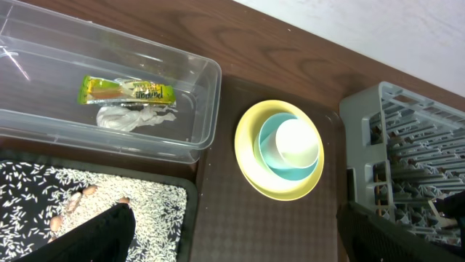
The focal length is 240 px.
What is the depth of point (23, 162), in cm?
30.8
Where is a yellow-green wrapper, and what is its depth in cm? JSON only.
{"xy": [127, 92], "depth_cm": 36.7}
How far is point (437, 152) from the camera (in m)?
0.55
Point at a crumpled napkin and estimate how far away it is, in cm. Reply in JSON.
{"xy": [134, 115], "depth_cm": 35.2}
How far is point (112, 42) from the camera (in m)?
0.35
